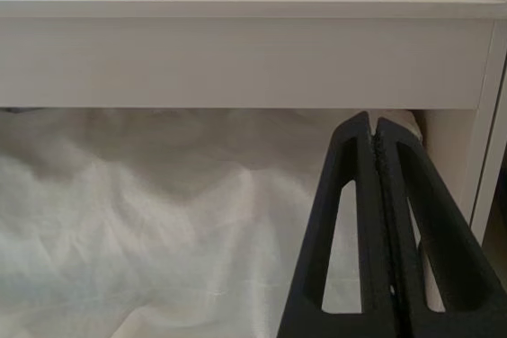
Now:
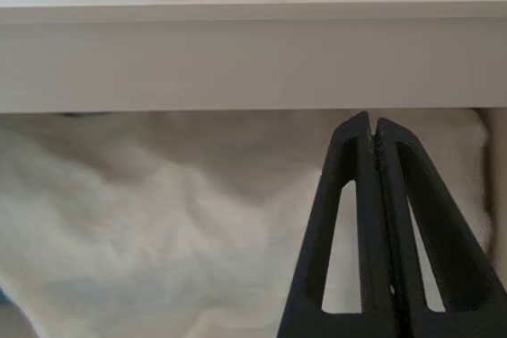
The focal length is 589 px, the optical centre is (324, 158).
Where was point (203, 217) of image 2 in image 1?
[131, 215]
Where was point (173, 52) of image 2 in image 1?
[68, 48]
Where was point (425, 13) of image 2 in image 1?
[316, 13]
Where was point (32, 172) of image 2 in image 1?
out of view
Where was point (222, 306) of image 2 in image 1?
[153, 304]
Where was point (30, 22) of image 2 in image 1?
out of view
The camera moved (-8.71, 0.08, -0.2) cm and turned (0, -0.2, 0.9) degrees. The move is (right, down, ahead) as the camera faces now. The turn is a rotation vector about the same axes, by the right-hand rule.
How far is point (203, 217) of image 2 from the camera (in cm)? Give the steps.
Same point in image 1: (131, 215)
Lens distortion: small
With the camera's turn undone = (131, 215) rotated by (0, 0.2, -0.9) degrees = (134, 218)
Shift in x = 134 − 203 = -69 px
Pixels from centre = 134 − 324 = -190 px
Depth = (focal length × move right − pixels from centre × move ahead) ÷ shift = (589 × (-8.71) − (-190) × (-0.2)) ÷ (-69) = (-5130.19 − 38) ÷ (-69) = -5168.19 ÷ (-69) = 74.9 cm
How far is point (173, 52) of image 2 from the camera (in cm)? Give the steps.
Same point in image 1: (68, 48)
Lens distortion: small
With the camera's turn undone = (68, 48) rotated by (0, 0.2, -0.9) degrees = (69, 52)
Shift in x = 69 − 173 = -104 px
Pixels from centre = 69 − 324 = -255 px
Depth = (focal length × move right − pixels from centre × move ahead) ÷ shift = (589 × (-8.71) − (-255) × (-0.2)) ÷ (-104) = (-5130.19 − 51) ÷ (-104) = -5181.19 ÷ (-104) = 49.8 cm
